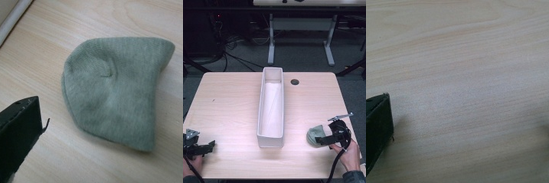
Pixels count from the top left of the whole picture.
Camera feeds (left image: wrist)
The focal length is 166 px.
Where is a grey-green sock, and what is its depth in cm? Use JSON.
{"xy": [115, 89], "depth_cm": 12.5}
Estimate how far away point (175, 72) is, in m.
0.14
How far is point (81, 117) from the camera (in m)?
0.13
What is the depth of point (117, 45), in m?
0.13
